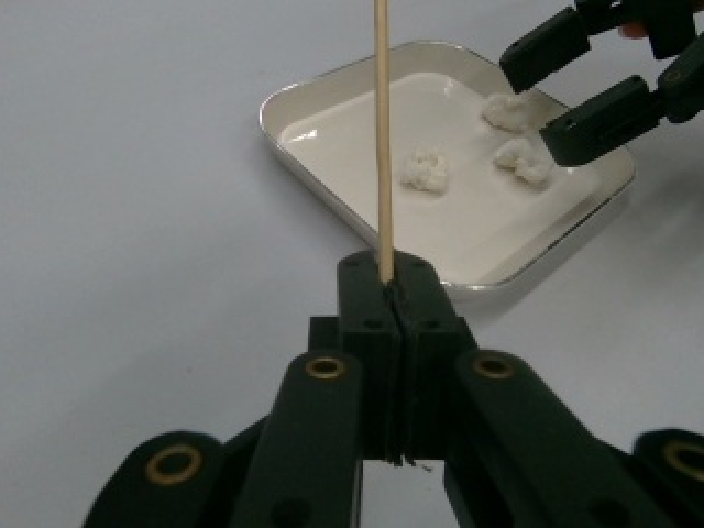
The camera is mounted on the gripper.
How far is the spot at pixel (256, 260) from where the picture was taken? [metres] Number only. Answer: 0.202
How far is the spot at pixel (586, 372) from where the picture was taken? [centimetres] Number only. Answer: 18.6
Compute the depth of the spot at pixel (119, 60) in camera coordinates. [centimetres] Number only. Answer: 28.4
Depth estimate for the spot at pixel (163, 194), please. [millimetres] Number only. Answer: 219
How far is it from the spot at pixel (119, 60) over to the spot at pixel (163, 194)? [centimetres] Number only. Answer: 12.4
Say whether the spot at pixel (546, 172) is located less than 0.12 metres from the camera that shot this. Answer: no
